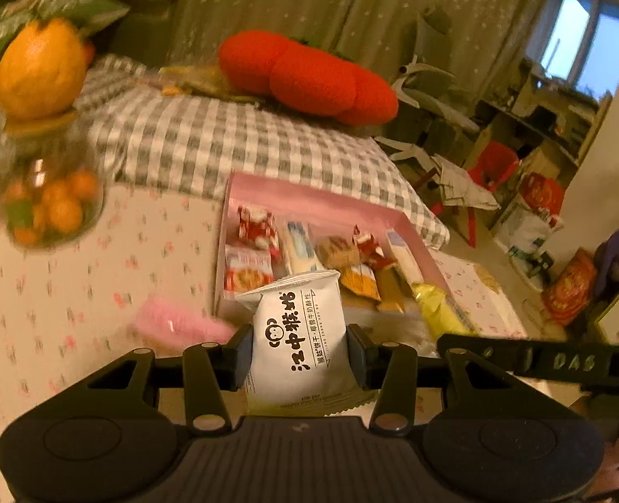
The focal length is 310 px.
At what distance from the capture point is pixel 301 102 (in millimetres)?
467

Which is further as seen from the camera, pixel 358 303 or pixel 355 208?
pixel 355 208

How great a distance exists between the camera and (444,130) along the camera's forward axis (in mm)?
1934

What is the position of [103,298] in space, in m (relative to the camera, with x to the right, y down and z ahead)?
(-0.180, 0.040, 0.226)

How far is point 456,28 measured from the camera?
1523mm

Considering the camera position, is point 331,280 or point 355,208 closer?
point 331,280

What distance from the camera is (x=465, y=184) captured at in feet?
3.991

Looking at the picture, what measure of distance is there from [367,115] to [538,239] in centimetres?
148.8

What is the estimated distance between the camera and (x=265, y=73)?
0.438 metres

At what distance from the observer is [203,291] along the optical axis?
0.895ft

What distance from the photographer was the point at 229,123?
404mm

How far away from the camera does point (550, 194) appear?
1.264 meters

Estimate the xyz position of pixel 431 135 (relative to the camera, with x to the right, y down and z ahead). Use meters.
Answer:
(0.830, -0.793, 1.888)

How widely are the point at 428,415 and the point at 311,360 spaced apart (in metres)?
0.185

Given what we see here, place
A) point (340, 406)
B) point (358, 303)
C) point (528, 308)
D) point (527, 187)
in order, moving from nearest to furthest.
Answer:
point (340, 406)
point (358, 303)
point (528, 308)
point (527, 187)

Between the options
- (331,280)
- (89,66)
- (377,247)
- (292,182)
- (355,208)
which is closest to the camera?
(331,280)

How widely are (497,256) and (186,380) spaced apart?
1721 millimetres

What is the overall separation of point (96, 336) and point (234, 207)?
0.231m

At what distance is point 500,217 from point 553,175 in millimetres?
481

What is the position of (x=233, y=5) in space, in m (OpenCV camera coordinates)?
(-0.444, -1.513, 1.406)

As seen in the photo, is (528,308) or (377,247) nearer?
(377,247)

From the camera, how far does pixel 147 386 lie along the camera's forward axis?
70mm

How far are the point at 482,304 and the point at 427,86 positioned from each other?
5.878 ft
